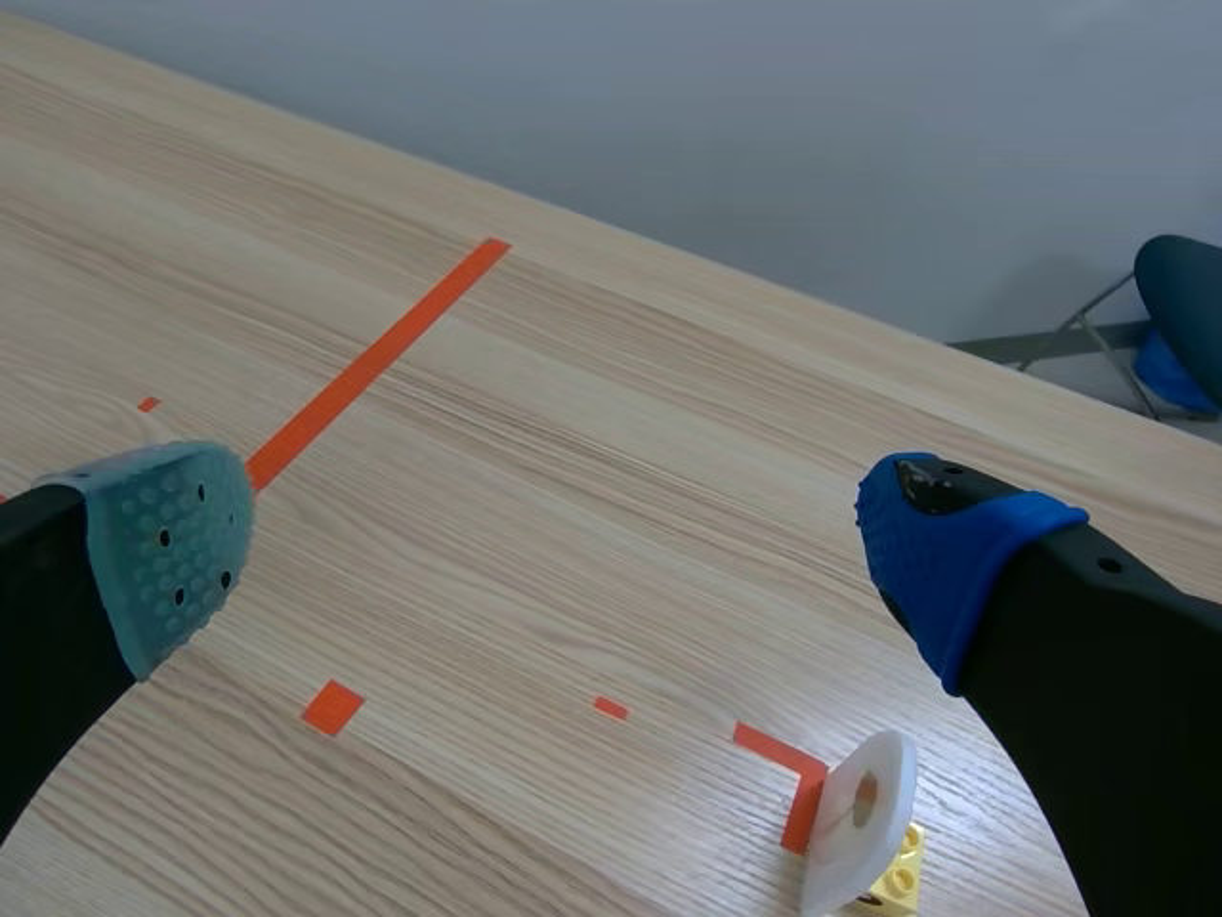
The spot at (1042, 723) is 255 millimetres above the table.
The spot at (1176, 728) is 272 millimetres above the table.
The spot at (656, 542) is 0 millimetres above the table.
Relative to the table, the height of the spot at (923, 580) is 248 millimetres.
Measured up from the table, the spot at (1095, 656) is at 267 millimetres.
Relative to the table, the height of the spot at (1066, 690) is 261 millimetres.
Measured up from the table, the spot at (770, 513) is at 0 millimetres.
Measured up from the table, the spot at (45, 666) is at 250 millimetres.
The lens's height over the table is 332 millimetres.
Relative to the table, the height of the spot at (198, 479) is 249 millimetres.
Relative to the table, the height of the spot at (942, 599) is 250 millimetres.
